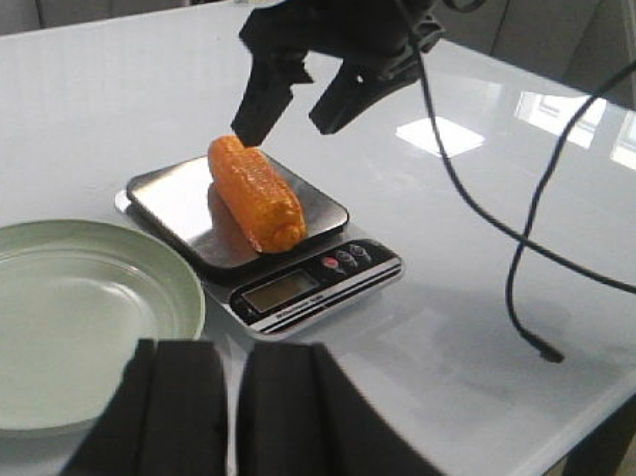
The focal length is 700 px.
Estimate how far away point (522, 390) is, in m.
0.455
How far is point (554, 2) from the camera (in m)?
1.089
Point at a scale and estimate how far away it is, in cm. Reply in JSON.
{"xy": [275, 294], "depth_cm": 47.7}
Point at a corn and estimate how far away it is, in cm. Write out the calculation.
Pixel: (262, 202)
Edge pixels: (229, 209), (281, 176)
Span in the image = √((281 - 229)² + (209 - 176)²) = 62 px
Real span ≈ 4.4 cm
Depth = focal length × real span / span in the image = 700 × 4.4 / 62 = 49.7 cm
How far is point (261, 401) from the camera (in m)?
0.096
